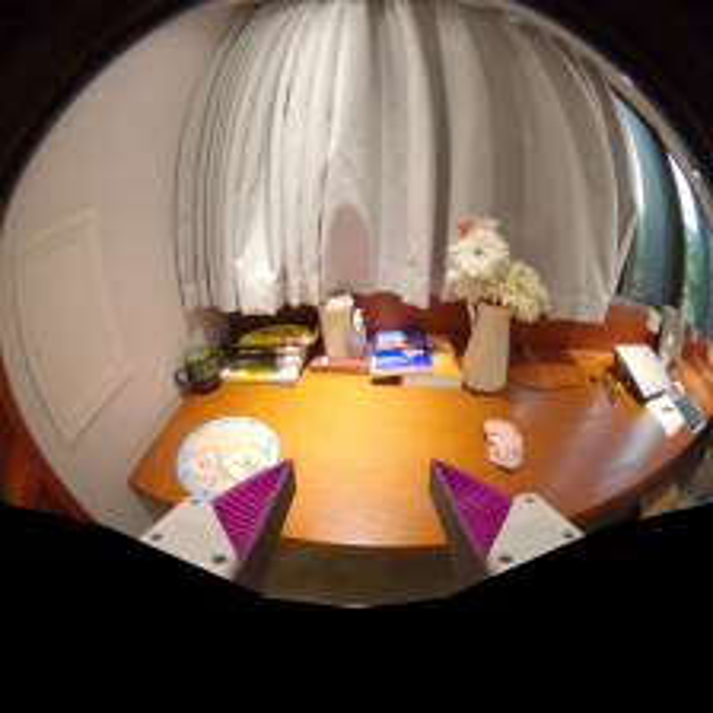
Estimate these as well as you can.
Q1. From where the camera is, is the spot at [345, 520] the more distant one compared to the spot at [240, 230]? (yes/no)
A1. no

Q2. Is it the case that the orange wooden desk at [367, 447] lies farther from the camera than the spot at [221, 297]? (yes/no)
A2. no

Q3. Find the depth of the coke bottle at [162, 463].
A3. coke bottle not found

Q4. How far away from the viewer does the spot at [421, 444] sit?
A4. 0.496 meters

